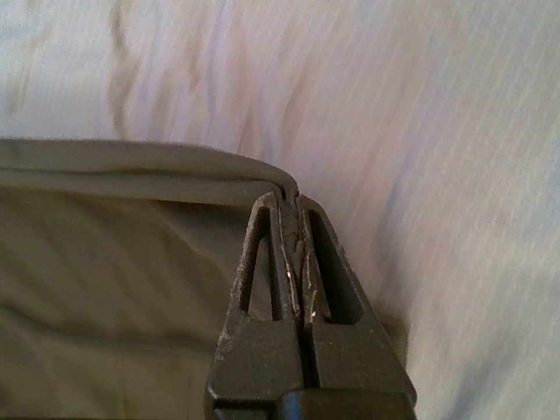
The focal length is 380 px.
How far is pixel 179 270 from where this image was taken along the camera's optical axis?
20.5cm

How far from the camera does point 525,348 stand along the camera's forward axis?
0.654 feet

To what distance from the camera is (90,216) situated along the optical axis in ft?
0.704

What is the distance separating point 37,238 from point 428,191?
23.5 cm

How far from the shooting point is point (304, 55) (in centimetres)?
22.9

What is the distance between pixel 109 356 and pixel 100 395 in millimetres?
26

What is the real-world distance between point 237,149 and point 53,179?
10.9 centimetres

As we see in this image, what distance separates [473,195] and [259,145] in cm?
12.3

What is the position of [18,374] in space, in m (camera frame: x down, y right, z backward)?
(0.104, -0.166, -0.226)

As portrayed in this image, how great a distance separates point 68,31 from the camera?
26.6cm

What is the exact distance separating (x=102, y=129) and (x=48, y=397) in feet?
0.582

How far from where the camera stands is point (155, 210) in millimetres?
204

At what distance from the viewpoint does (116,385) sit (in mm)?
211

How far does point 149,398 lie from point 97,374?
1.42 inches

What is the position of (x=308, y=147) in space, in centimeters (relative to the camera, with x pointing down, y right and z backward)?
(-3.7, 1.6, -22.7)

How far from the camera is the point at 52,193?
21.7cm

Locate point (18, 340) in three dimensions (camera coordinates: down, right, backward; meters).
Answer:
(0.083, -0.166, -0.225)

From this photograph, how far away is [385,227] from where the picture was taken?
21.7 centimetres
